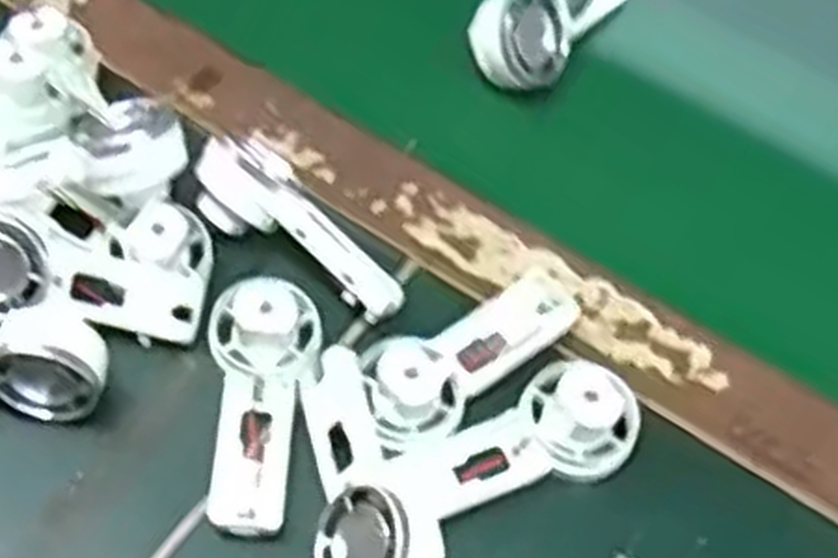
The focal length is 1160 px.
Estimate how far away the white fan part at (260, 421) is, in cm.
40.3
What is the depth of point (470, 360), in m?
0.399
